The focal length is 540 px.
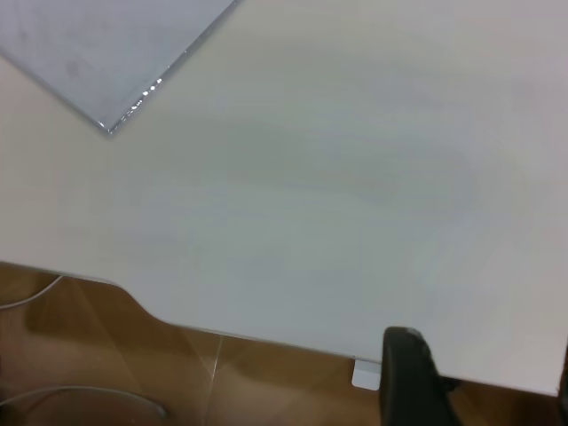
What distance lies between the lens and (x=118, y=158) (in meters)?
0.483

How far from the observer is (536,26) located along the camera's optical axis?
52.4cm

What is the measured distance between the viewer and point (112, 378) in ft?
4.052

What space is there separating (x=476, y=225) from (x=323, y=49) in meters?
0.217

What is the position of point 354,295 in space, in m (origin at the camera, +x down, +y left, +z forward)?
(0.064, -0.062, 0.445)

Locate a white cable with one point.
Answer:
[80, 388]

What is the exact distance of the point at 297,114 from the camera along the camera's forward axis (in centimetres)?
49.6

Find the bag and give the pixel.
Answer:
[98, 44]

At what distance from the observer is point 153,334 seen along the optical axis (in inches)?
49.38

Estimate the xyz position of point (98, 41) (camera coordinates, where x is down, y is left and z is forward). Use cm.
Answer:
(-16.9, 17.3, 52.0)

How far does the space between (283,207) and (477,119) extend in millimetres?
195

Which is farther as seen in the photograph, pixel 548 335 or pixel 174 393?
pixel 174 393

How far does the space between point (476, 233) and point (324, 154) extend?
14.6 centimetres

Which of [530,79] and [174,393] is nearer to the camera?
[530,79]

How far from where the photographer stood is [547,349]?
430 millimetres

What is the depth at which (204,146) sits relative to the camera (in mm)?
487

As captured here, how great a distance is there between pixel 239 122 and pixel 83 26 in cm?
18.3

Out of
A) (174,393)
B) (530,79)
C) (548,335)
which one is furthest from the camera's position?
(174,393)

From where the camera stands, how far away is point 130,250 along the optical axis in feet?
1.510
